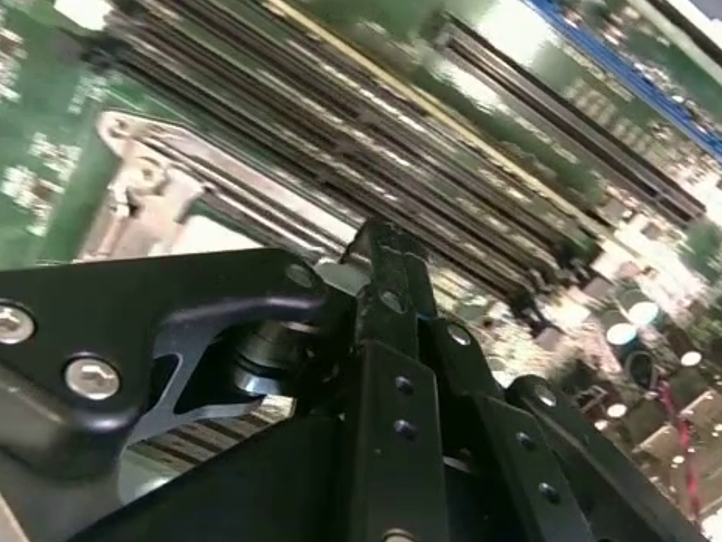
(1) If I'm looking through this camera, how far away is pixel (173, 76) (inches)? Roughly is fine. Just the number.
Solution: 6
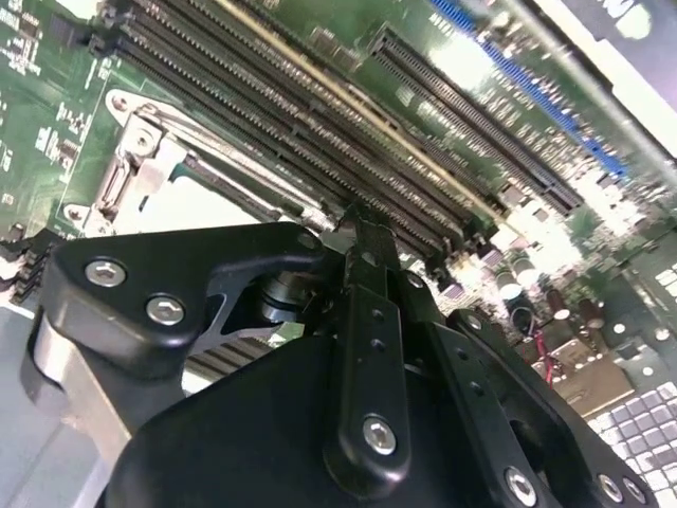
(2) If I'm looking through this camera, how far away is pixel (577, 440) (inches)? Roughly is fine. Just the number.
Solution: 3
